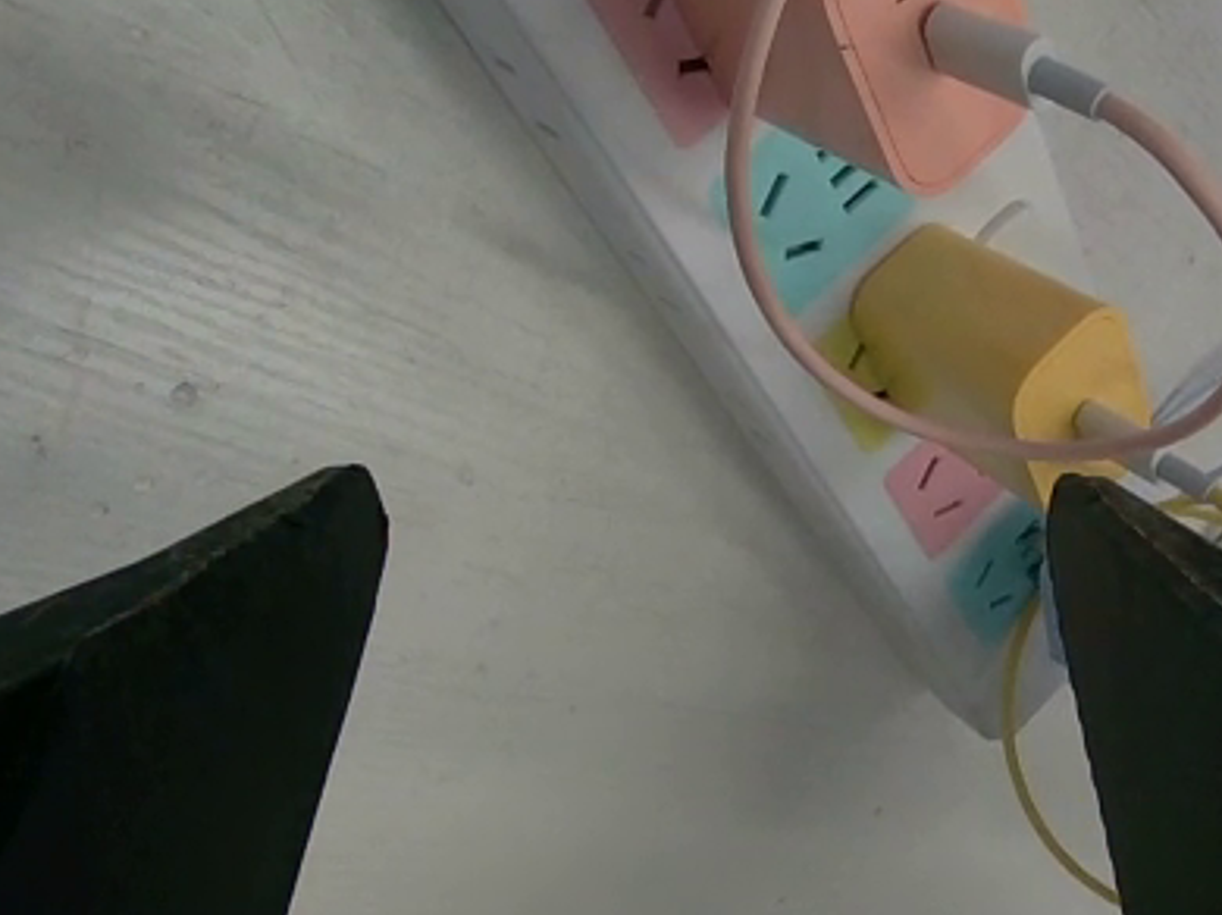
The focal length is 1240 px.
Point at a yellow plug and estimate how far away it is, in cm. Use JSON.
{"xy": [982, 343], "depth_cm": 20.7}
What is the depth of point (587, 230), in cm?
22.5
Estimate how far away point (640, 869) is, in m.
0.313
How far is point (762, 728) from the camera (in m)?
0.317
